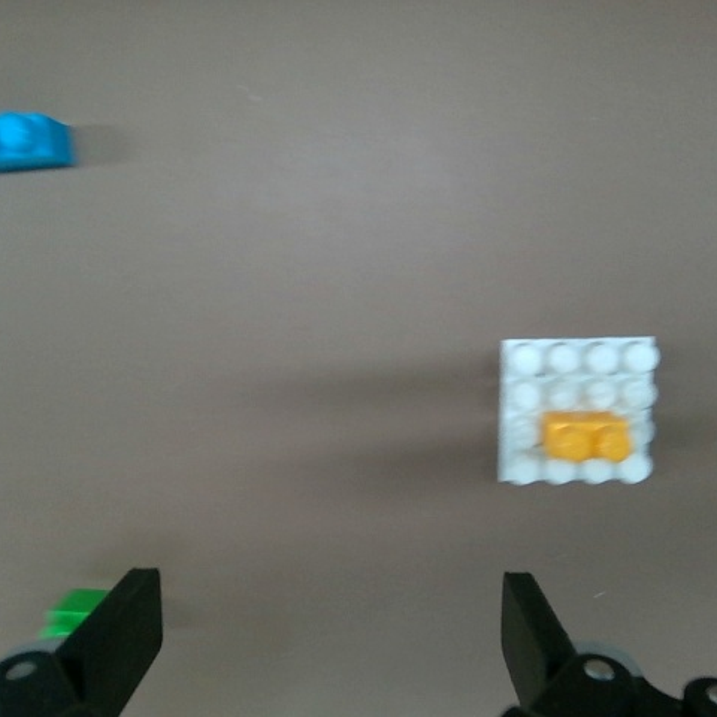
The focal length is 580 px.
The yellow block near x=577, y=436 sits 34.0 cm from the gripper's fingertips.
